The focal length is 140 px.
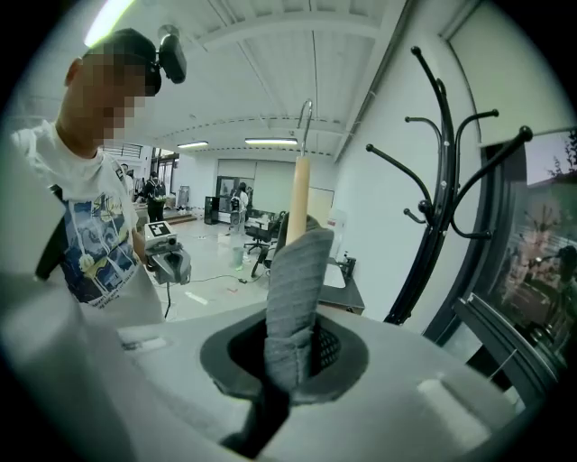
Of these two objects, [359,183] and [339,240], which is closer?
[359,183]

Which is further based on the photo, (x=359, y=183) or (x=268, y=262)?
(x=268, y=262)

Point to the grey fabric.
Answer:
(294, 299)

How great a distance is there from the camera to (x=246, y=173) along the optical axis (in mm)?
4814

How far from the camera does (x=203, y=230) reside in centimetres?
392.3

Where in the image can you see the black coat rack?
(443, 180)

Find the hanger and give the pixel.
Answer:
(299, 193)

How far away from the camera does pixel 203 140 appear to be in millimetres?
3557

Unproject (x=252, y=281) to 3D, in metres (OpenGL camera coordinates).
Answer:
(-0.601, -0.860, -2.086)

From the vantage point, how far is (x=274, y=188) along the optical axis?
477.0cm

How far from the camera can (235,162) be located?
474.7cm

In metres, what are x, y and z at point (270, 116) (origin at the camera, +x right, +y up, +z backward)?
(-0.394, 2.328, -2.342)

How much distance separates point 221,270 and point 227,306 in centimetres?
87.5

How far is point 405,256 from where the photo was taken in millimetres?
559

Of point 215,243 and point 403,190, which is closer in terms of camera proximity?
point 403,190

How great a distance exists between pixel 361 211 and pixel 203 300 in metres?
2.200

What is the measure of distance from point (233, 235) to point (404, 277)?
4.192 metres

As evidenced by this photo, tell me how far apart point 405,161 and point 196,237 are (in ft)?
13.896

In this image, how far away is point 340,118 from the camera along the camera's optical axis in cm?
203.3

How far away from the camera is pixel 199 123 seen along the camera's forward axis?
2553 millimetres
